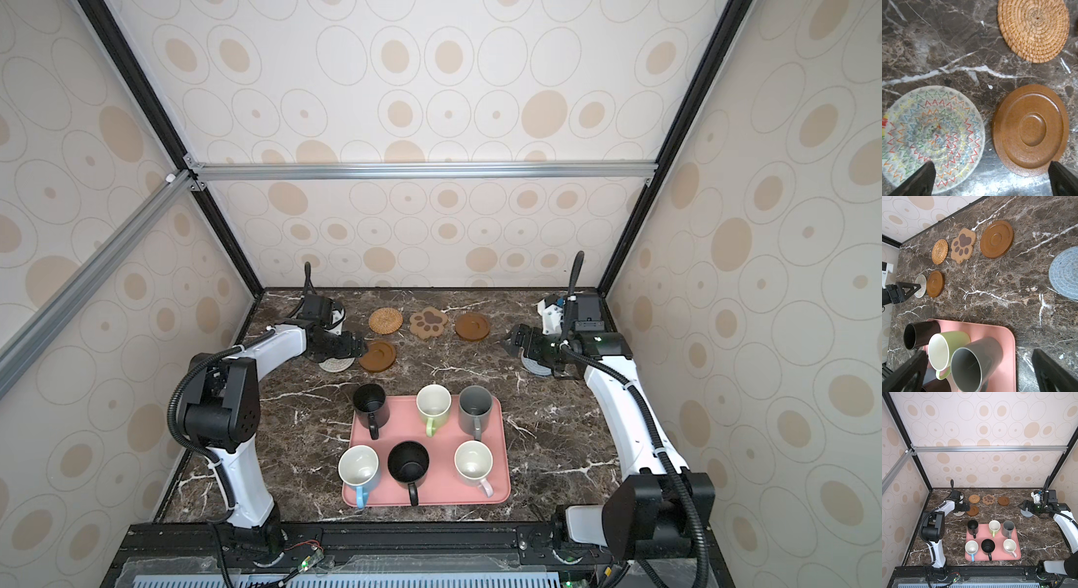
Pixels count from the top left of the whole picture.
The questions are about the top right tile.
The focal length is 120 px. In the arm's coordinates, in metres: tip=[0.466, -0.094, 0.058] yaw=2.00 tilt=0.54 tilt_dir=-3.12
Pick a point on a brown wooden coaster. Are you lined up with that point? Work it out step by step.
Brown wooden coaster: at (1030, 130)
Spot straight below the gripper: (983, 150)
Gap right in the picture ≈ 0.062 m
Gap up in the picture ≈ 0.019 m
Picture right, in the arm's axes = (cos(yaw), sin(yaw)) = (cos(2.00), sin(2.00)) = (-0.416, 0.909)
Picture up, in the arm's axes = (-sin(yaw), cos(yaw)) = (-0.909, -0.416)
Move = gap right × picture right + gap up × picture up = 0.062 × (-0.416, 0.909) + 0.019 × (-0.909, -0.416) = (-0.043, 0.048) m
New position = tip + move = (0.466, -0.094) + (-0.043, 0.048) = (0.423, -0.046) m
Distance to move = √((-0.043)² + 0.048²) = 0.064 m
Lined up (within 0.02 m)? 0.064 ≥ 0.02, so no
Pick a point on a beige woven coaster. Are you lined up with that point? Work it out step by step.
Beige woven coaster: at (1034, 32)
Spot straight below the gripper: (983, 150)
Gap right in the picture ≈ 0.067 m
Gap up in the picture ≈ 0.137 m
Picture right, in the arm's axes = (cos(yaw), sin(yaw)) = (cos(2.00), sin(2.00)) = (-0.416, 0.909)
Picture up, in the arm's axes = (-sin(yaw), cos(yaw)) = (-0.909, -0.416)
Move = gap right × picture right + gap up × picture up = 0.067 × (-0.416, 0.909) + 0.137 × (-0.909, -0.416) = (-0.152, 0.004) m
New position = tip + move = (0.466, -0.094) + (-0.152, 0.004) = (0.314, -0.090) m
Distance to move = √((-0.152)² + 0.004²) = 0.152 m
Lined up (within 0.02 m)? 0.152 ≥ 0.02, so no
